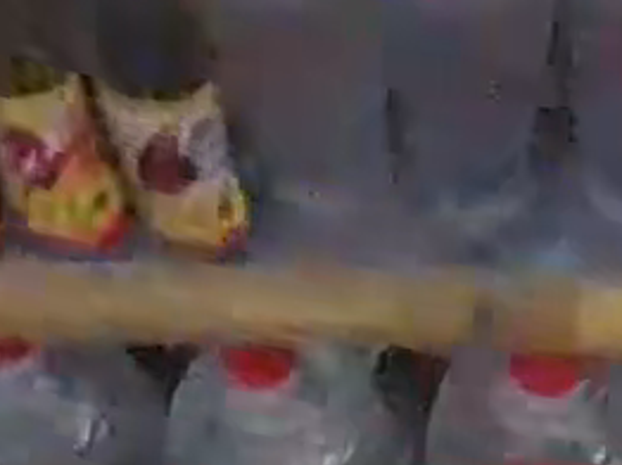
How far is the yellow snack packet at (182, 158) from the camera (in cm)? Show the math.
Edges: (96, 83), (238, 245)
Physical size ≈ 9.9 cm
Apparent size = √((238 - 96)² + (245 - 83)²) = 215 px
Focal length ≈ 1560 px
Depth = focal length · physical size / apparent size = 1560 · 9.9 / 215 = 71.8 cm
